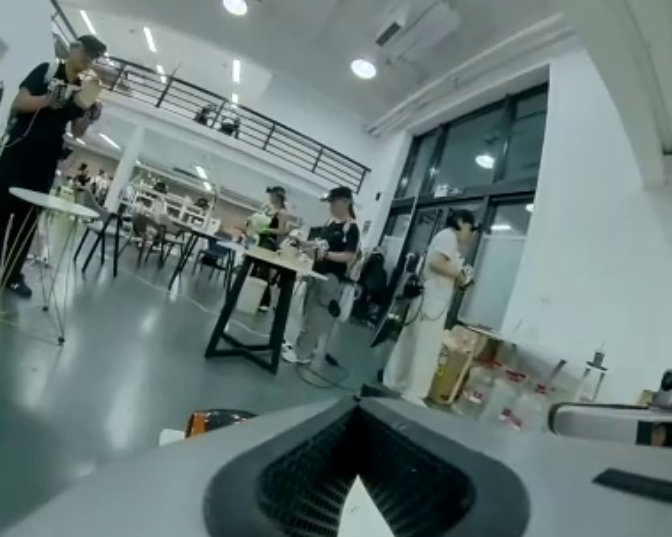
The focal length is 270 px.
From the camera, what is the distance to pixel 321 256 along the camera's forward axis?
2122mm

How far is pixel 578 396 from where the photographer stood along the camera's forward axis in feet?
3.995

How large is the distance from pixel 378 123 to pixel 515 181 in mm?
4100

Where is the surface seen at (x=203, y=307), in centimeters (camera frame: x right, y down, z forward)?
(-141.2, 41.2, 267.7)

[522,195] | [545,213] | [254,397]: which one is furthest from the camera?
[522,195]

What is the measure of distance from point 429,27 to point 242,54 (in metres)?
4.347

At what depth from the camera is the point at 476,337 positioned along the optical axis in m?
2.291

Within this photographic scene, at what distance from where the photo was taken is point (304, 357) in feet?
7.231

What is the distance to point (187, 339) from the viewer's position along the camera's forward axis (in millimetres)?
1797

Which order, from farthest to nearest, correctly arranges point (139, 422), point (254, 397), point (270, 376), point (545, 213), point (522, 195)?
point (522, 195) > point (545, 213) > point (270, 376) > point (254, 397) > point (139, 422)

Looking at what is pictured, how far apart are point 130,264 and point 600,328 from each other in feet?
16.870

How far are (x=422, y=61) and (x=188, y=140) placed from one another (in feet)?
16.987

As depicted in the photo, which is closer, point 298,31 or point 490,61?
point 490,61

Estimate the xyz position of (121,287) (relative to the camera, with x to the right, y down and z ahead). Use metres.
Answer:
(-2.049, 0.186, 2.187)

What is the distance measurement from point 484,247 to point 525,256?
1062 mm

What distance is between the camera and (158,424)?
90.1 cm

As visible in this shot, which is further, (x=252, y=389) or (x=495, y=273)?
(x=495, y=273)

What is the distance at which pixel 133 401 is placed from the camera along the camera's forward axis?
0.959 m

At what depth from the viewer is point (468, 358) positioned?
217.3 centimetres

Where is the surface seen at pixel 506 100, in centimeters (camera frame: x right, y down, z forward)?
(287.0, -290.9, 358.1)

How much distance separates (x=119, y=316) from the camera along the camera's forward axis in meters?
1.649

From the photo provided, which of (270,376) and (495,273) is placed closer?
(270,376)

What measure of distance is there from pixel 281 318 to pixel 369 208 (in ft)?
16.133
